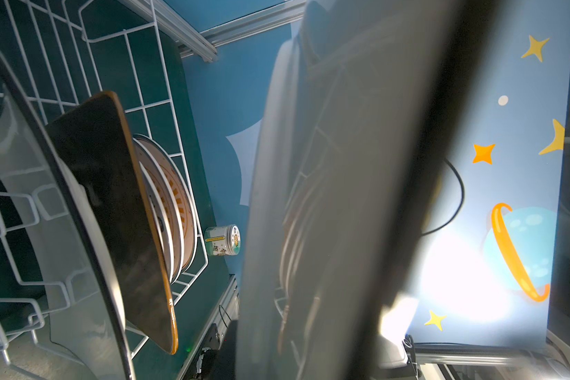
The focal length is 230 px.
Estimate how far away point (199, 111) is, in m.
0.738
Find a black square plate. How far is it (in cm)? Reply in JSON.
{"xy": [107, 199], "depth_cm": 20.2}
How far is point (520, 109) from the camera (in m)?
0.582
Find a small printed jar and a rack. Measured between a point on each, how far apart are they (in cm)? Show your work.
Small printed jar: at (222, 240), depth ≈ 66.2 cm
Rack: at (36, 19), depth ≈ 28.9 cm
Difference across the image ≈ 37.1 cm
Depth difference = 66.2 - 28.9 = 37.3 cm
Straight-line distance = √(difference across the image² + depth difference²) = √(37.1² + 37.3²) = 52.6 cm
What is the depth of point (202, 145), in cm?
76.5
